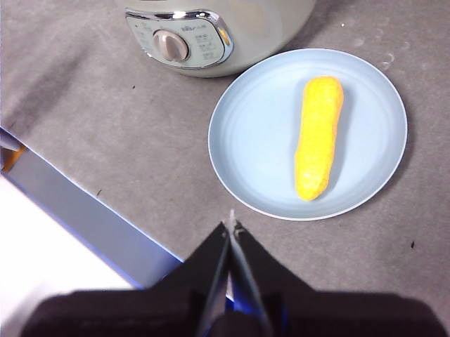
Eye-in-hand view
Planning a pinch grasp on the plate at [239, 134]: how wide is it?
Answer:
7.8 inches
